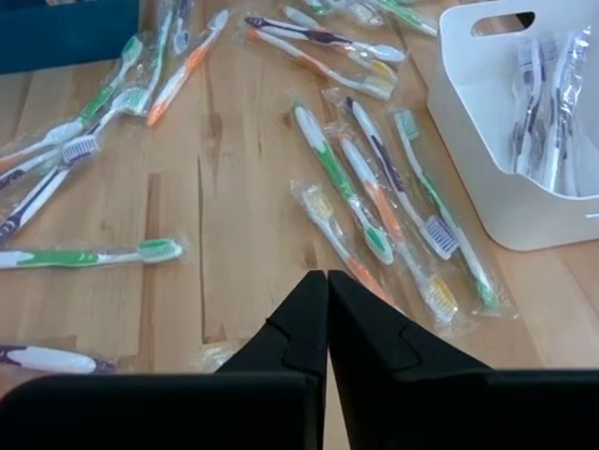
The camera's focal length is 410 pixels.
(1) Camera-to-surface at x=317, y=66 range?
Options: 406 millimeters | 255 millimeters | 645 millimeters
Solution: 406 millimeters
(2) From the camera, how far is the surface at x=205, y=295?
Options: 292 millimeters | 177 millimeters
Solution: 292 millimeters
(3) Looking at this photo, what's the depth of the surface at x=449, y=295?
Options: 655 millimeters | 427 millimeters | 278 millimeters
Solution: 278 millimeters
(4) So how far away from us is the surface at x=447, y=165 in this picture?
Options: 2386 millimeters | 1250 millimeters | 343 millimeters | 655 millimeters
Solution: 343 millimeters
